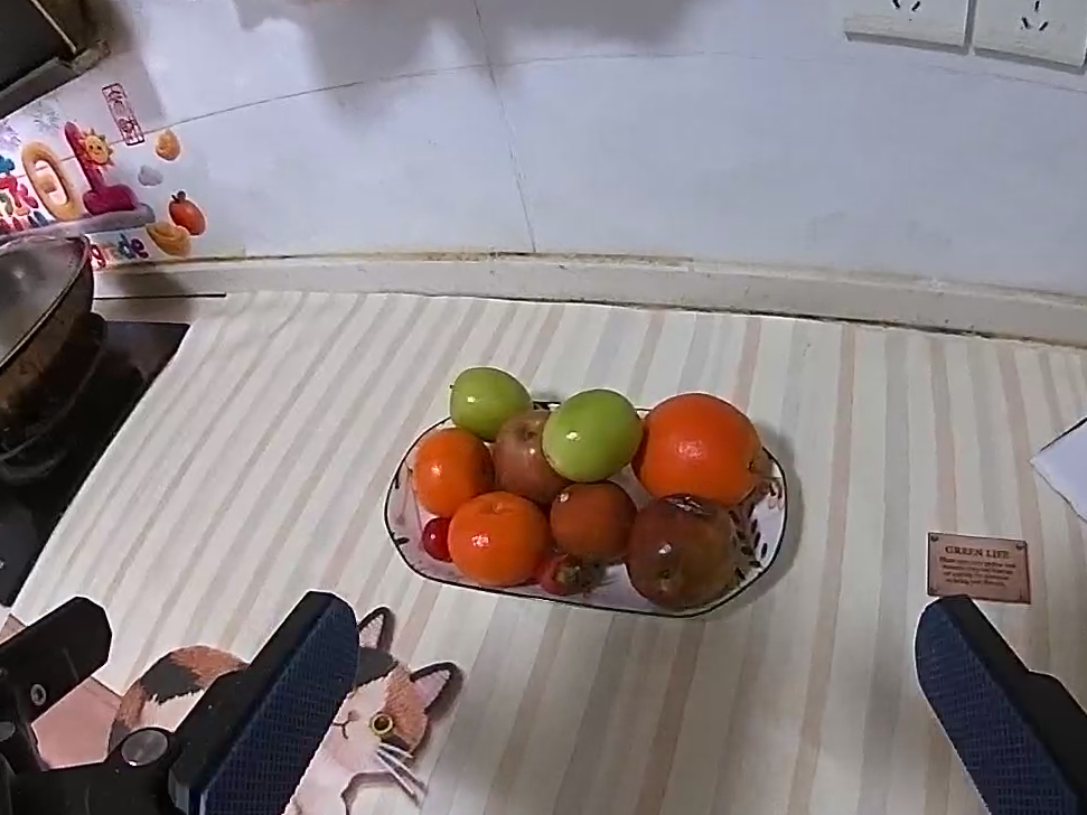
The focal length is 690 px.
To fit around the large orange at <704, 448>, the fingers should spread 2.9 in.
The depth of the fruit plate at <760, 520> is 17.5 in.
